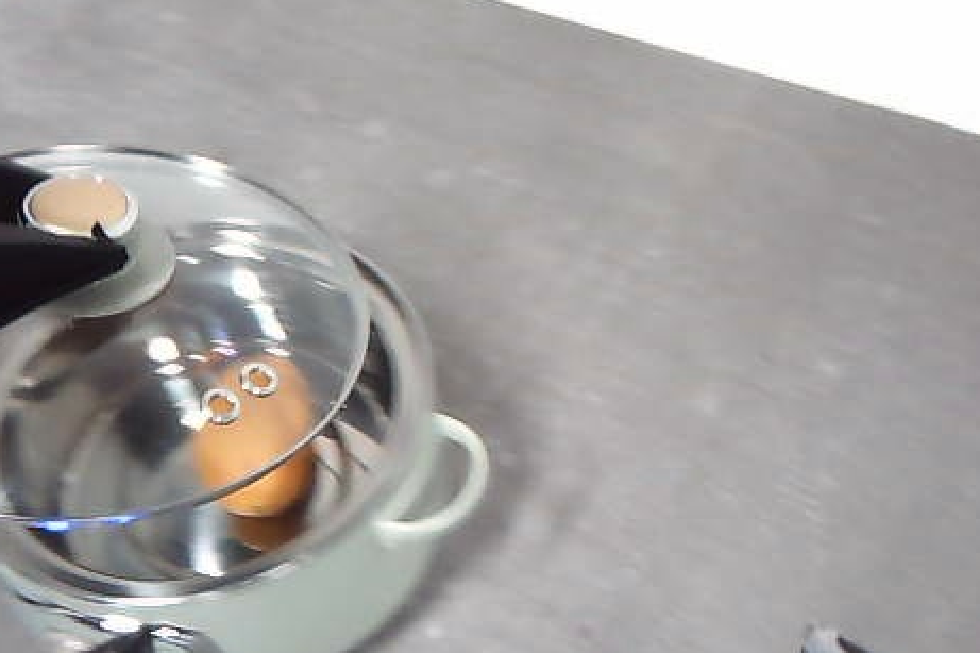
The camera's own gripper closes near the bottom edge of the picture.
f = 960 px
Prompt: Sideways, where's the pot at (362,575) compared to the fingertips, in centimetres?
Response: 5.8 cm left

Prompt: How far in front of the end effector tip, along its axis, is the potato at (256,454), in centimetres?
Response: 35.7 cm

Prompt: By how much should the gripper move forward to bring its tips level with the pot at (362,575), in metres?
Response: 0.300 m

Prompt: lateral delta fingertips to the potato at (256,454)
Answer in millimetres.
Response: 118 mm left

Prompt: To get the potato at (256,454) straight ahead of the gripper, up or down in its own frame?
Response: down

